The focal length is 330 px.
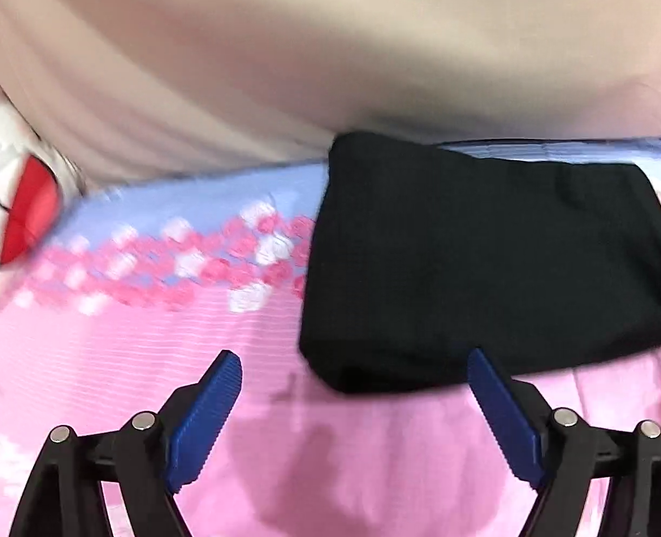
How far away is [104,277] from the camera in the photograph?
12.60 inches

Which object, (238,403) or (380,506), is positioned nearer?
(380,506)

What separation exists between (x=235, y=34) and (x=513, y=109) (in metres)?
0.26

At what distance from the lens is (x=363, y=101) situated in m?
0.28

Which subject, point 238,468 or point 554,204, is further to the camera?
point 554,204

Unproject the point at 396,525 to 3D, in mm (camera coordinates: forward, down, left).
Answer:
(132, 133, -31)

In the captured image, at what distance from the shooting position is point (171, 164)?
0.39 metres

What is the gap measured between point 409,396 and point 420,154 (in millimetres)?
185

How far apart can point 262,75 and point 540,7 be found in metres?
0.25

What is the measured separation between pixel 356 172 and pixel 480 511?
0.782ft

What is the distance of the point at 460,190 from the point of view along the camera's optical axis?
0.22 metres

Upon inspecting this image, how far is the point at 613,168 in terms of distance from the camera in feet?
0.65

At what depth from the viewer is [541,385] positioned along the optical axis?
165mm

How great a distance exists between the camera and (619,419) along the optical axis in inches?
5.16

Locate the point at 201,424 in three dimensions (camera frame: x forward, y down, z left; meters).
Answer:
(0.081, 0.044, 0.037)

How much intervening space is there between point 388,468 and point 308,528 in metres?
0.06

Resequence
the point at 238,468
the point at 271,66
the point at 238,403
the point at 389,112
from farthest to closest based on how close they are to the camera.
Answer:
the point at 389,112, the point at 271,66, the point at 238,403, the point at 238,468

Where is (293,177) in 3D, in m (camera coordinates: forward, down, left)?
(0.370, -0.103, 0.043)

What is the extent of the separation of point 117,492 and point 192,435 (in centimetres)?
17.7

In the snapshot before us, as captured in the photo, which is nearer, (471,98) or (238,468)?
(238,468)

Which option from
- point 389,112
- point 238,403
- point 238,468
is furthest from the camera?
point 389,112

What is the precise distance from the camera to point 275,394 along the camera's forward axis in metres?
0.20

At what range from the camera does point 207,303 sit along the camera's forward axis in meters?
0.26
